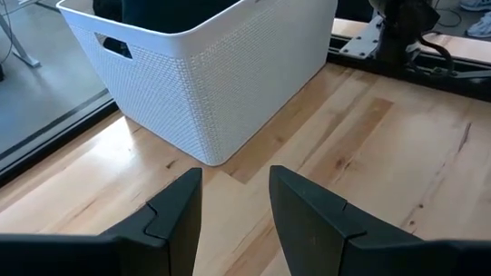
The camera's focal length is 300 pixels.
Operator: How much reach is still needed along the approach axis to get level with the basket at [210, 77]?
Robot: It's 243 mm.
